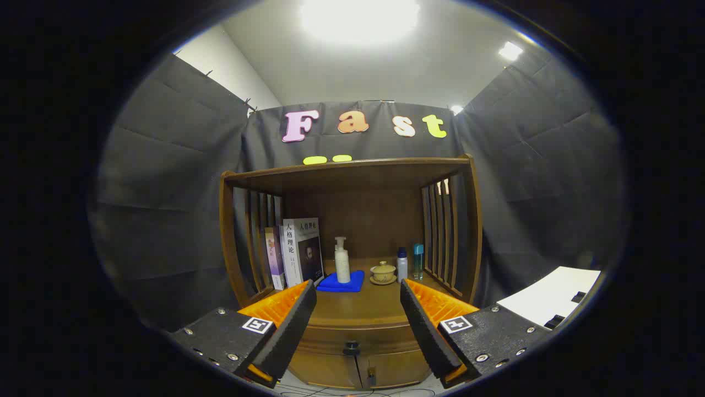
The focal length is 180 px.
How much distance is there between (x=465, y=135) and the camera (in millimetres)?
1235

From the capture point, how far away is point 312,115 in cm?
122.4

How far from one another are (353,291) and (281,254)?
0.26m

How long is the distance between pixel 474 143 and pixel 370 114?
0.89 metres

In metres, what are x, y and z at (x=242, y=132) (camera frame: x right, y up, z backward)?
(-0.888, 0.652, -1.072)

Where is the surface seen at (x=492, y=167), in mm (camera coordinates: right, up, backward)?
(948, 309, -979)

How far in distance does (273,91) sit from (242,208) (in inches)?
93.51

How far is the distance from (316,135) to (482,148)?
4.106ft

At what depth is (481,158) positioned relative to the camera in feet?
3.53

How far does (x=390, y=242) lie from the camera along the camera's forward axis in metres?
0.66

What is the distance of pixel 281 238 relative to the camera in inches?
19.98

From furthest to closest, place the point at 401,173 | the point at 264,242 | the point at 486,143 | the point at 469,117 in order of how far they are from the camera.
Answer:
the point at 469,117
the point at 486,143
the point at 264,242
the point at 401,173

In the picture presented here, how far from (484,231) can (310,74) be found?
9.238 ft

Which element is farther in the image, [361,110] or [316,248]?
[361,110]

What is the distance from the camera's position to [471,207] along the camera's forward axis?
1.069 ft

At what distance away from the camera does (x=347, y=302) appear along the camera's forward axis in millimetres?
431

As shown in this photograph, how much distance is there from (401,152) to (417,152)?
0.417 feet

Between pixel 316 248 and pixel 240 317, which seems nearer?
pixel 240 317

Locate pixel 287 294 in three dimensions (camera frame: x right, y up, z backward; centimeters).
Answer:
(-5.4, -7.8, -11.6)

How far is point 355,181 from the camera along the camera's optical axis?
18.77 inches

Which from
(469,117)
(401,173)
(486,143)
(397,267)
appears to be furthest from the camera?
(469,117)

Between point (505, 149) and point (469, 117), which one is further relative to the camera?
point (469, 117)

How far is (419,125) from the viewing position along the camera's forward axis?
128.4 centimetres
